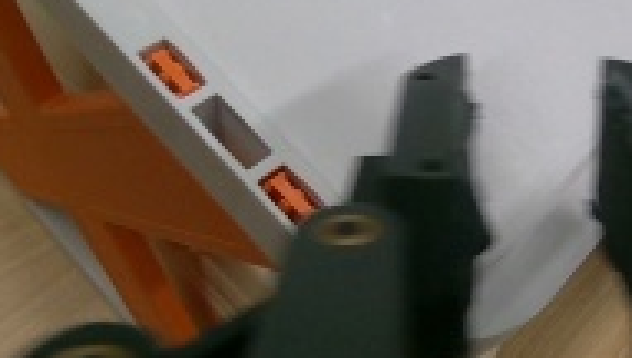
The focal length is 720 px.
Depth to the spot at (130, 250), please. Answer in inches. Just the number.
7.8
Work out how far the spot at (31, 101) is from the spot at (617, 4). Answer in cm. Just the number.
13.1
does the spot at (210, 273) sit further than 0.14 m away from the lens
yep
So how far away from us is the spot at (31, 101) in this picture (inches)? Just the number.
7.0
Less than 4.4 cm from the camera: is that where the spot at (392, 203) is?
nope
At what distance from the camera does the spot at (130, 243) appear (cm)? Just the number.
19.8
